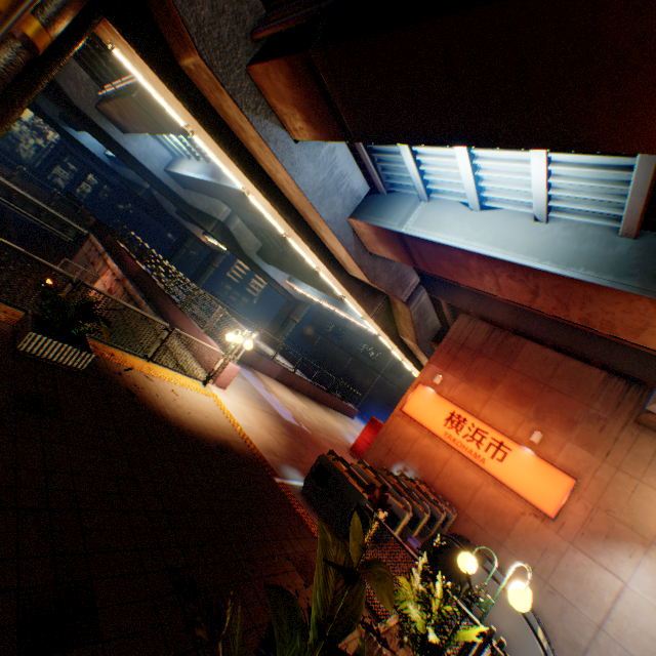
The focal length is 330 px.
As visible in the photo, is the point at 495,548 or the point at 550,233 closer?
the point at 550,233

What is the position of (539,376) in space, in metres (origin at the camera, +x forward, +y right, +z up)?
(13.49, 8.71, -2.00)

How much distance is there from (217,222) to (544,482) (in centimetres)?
3215

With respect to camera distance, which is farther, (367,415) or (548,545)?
(367,415)

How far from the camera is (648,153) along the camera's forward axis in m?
4.29

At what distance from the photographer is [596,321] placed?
26.6 ft

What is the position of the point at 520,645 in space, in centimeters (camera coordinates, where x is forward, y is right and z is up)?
(747, 438, -723)

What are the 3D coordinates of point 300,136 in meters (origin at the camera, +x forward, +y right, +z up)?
(9.29, -0.77, 5.41)

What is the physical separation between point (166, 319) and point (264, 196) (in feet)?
25.2

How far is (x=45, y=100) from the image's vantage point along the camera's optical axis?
127 ft

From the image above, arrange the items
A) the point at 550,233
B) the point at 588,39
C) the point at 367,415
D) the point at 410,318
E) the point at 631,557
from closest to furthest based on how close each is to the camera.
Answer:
the point at 588,39, the point at 550,233, the point at 631,557, the point at 410,318, the point at 367,415

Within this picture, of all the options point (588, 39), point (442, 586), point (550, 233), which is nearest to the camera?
point (588, 39)

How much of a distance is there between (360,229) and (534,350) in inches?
358

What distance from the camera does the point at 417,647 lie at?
423 centimetres

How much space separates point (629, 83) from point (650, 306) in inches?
186

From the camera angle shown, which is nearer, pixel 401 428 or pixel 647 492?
pixel 647 492

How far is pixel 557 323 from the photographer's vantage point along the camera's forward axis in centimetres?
1411

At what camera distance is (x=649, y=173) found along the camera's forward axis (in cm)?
569

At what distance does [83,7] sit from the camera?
261 inches

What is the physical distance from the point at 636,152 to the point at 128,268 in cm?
2286

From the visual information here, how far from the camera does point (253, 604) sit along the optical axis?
412 centimetres

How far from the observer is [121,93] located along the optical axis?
18.1 meters

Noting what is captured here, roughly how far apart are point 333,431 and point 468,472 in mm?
7262
